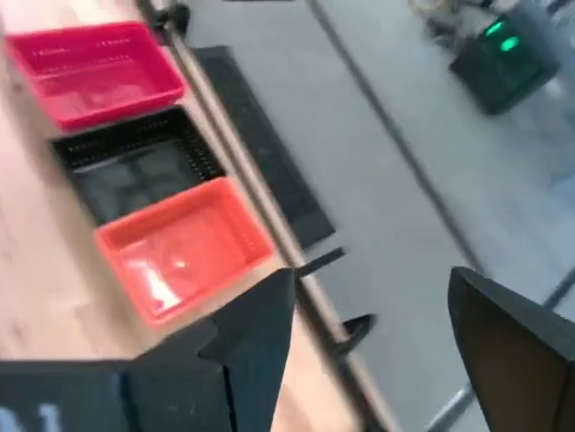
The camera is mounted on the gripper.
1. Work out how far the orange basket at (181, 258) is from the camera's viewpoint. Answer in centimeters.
Roughly 46.2 cm
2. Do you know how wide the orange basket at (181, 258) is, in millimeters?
Roughly 155 mm
